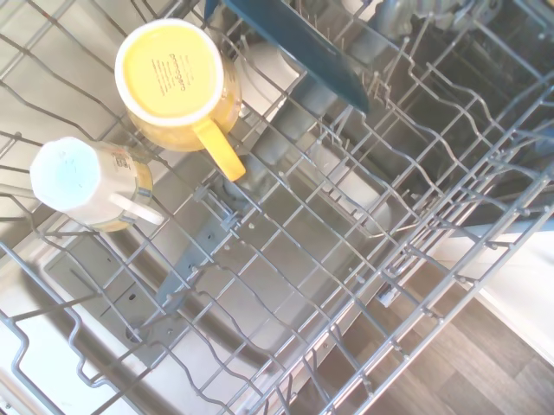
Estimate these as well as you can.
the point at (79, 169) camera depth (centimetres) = 41
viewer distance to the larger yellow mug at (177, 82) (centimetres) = 37
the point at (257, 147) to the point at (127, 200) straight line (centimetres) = 13
